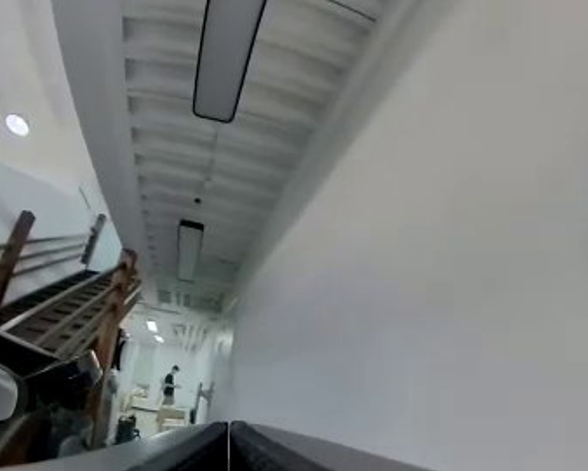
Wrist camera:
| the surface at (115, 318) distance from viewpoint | 207 cm |
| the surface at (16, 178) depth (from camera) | 197 cm |
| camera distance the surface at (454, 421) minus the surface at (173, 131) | -118 cm |
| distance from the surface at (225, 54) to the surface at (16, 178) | 291 cm |
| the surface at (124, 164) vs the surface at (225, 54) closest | the surface at (225, 54) |
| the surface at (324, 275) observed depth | 106 cm |
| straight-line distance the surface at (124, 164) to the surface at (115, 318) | 151 cm |
